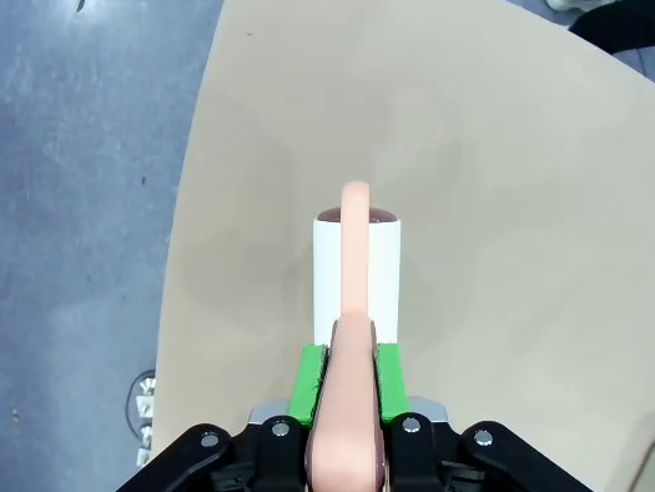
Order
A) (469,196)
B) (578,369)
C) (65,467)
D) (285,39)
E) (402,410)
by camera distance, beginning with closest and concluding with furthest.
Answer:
(402,410) < (285,39) < (469,196) < (578,369) < (65,467)

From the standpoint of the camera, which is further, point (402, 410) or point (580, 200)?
point (580, 200)

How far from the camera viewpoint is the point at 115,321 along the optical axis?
1055mm

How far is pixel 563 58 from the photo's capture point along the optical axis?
0.311 metres

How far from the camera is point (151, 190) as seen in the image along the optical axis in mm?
1030

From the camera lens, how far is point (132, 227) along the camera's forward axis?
1.034m

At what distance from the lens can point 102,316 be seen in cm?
104.6

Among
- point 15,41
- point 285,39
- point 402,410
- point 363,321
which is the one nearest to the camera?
point 402,410

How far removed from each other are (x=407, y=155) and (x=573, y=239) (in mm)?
160

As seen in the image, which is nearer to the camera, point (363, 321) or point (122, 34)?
point (363, 321)

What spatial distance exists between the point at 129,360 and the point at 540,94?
3.608 ft

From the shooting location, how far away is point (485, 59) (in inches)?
11.80

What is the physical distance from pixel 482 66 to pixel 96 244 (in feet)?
3.281

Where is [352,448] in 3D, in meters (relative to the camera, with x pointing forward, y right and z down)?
(0.106, 0.006, 0.051)

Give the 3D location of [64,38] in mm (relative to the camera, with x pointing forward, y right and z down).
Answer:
(930, -670, -525)

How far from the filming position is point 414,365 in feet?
1.054

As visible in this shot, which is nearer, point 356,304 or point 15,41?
point 356,304

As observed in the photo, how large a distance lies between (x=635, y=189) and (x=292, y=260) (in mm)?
309

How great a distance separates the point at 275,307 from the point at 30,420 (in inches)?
47.06

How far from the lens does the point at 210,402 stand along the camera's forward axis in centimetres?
29.9

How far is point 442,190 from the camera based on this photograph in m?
0.307

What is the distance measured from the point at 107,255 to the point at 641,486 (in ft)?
3.758

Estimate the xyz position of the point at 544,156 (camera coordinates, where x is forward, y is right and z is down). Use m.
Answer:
(0.318, 0.167, -0.069)
